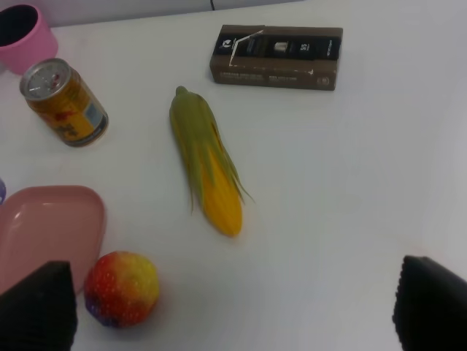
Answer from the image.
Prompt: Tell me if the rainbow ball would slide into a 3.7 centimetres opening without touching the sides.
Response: nope

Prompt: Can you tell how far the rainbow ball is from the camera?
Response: 36.0 centimetres

